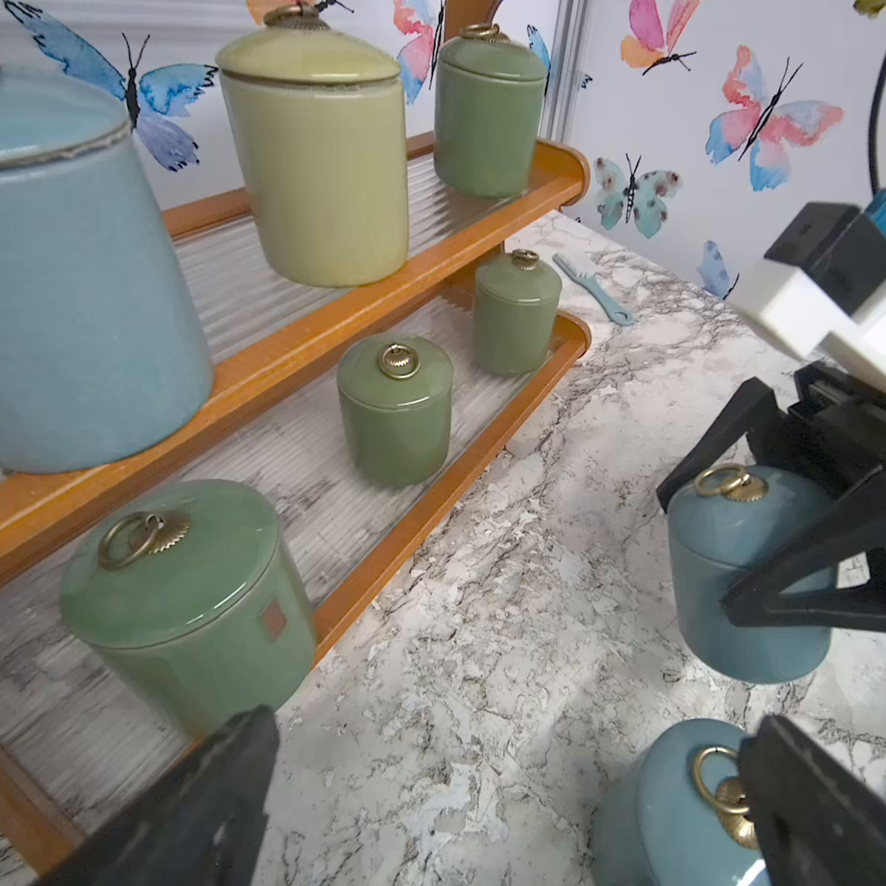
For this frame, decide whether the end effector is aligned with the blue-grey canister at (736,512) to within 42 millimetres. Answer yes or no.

no

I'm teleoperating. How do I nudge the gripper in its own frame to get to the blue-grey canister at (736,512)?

98 millimetres to the right; 29 millimetres down; 115 millimetres forward

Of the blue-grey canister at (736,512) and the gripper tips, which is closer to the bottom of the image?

the gripper tips

